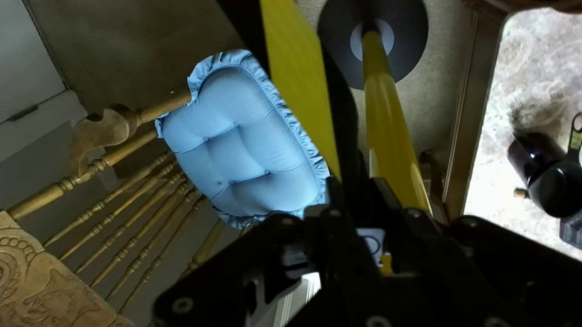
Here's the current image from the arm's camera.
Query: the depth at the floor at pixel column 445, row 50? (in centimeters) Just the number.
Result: 108.5
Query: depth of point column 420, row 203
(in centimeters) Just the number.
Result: 34.8
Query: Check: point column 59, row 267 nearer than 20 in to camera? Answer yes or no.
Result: No
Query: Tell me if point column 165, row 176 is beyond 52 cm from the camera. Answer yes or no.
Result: Yes
